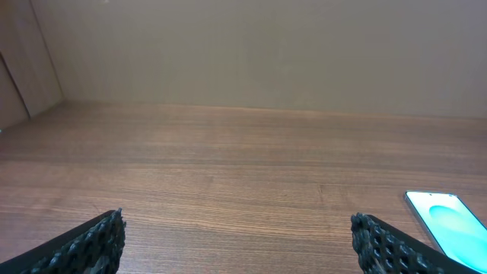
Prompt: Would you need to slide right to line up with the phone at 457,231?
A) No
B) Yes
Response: B) Yes

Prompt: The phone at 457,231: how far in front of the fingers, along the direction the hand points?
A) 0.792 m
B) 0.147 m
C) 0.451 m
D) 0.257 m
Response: B) 0.147 m

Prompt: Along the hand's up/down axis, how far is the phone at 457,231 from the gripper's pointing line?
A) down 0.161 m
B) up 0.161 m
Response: A) down 0.161 m

